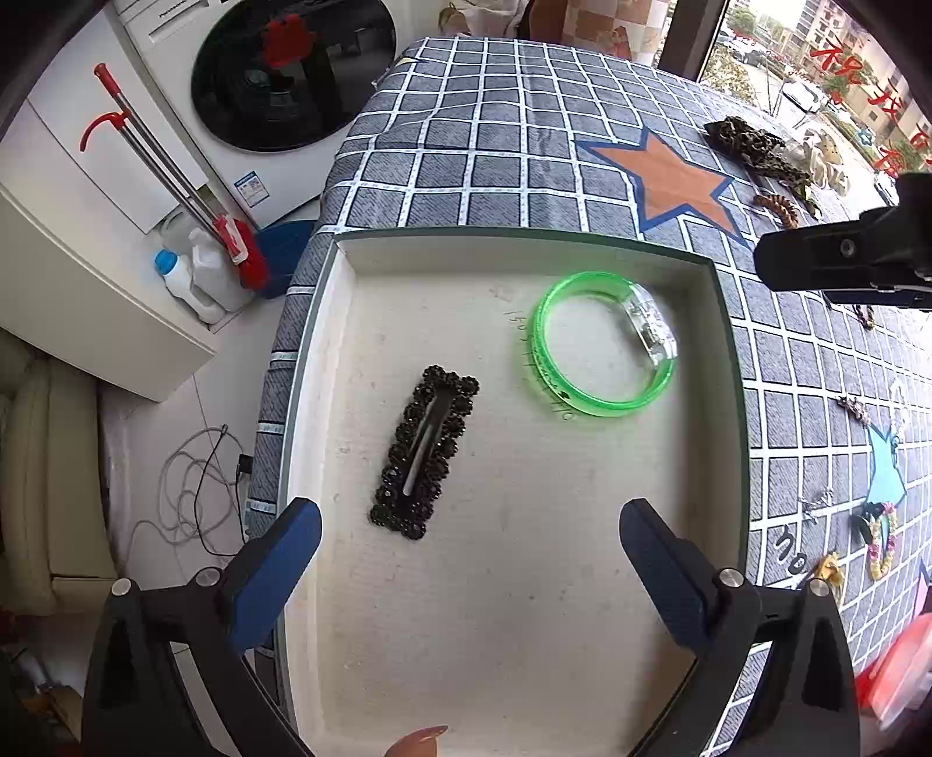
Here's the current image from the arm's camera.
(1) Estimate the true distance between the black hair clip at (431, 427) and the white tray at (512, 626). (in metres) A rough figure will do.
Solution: 0.10 metres
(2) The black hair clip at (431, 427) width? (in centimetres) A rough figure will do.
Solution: 3 centimetres
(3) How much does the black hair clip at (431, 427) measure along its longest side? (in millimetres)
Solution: 80 millimetres
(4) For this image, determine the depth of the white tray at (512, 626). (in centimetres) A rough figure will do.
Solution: 15 centimetres
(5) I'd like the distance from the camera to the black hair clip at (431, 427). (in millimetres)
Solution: 165 millimetres
